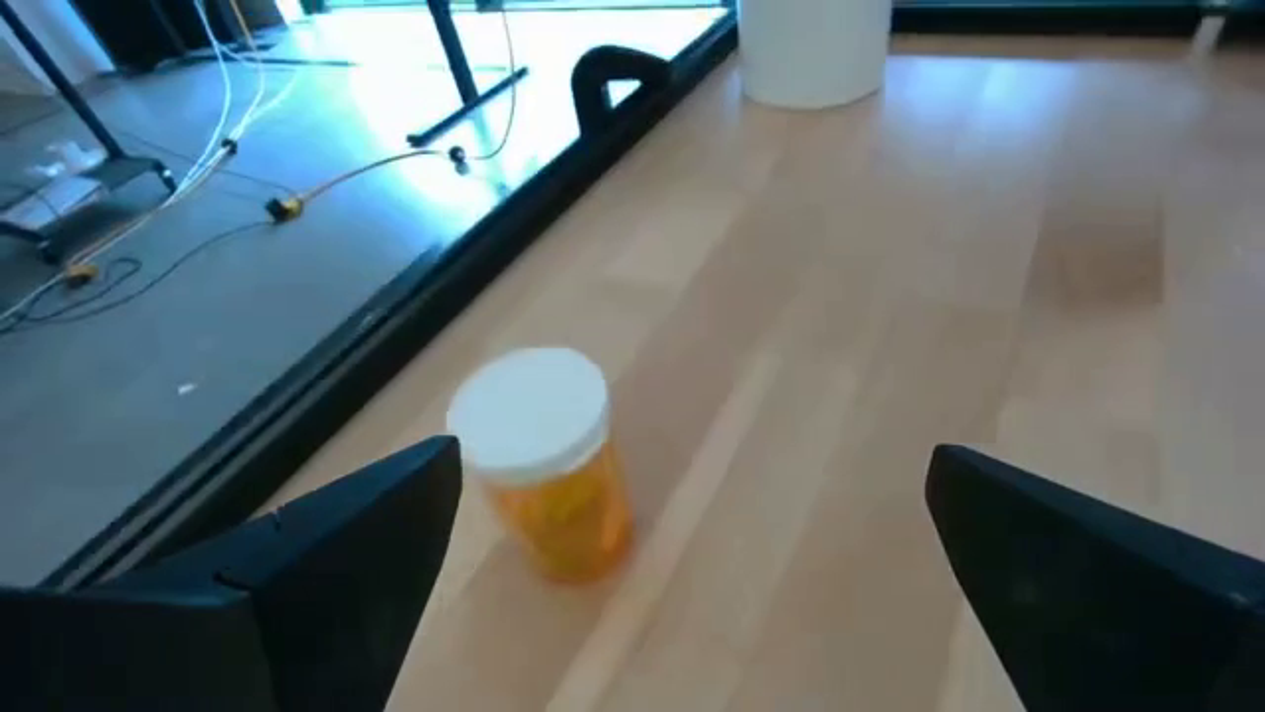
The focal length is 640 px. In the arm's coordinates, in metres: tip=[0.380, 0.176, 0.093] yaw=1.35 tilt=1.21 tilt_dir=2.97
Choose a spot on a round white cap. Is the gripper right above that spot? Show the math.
Round white cap: at (528, 408)
Going straight down, the gripper lands at: (726, 705)
Offset right in the image ≈ -0.045 m
Offset up in the image ≈ 0.054 m
Image right, in the arm's axes = (cos(yaw), sin(yaw)) = (cos(1.35), sin(1.35)) = (0.219, 0.976)
Image up, in the arm's axes = (-sin(yaw), cos(yaw)) = (-0.976, 0.219)
Move = offset right · image right + offset up · image up = -0.045 · (0.219, 0.976) + 0.054 · (-0.976, 0.219) = (-0.063, -0.032) m
Target = tip + move = (0.380, 0.176) + (-0.063, -0.032) = (0.317, 0.144) m
Length of the move = √((-0.063)² + (-0.032)²) = 0.071 m
Lined up (within 0.02 m)? 0.071 ≥ 0.02, so no
